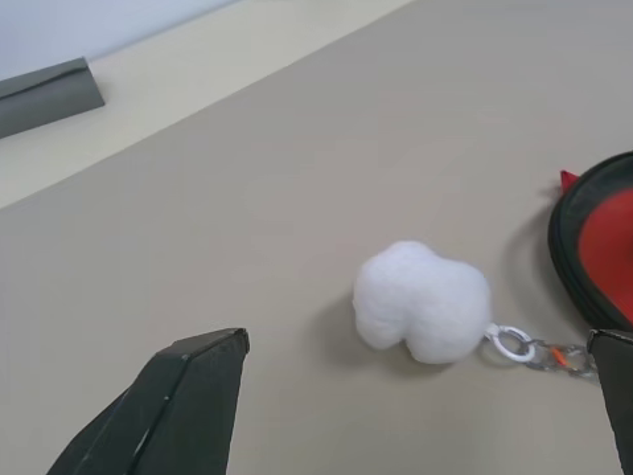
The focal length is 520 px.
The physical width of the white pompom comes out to 1.7 inches.
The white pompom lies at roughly 9.0 inches from the camera.
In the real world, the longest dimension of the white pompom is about 2.5 inches.
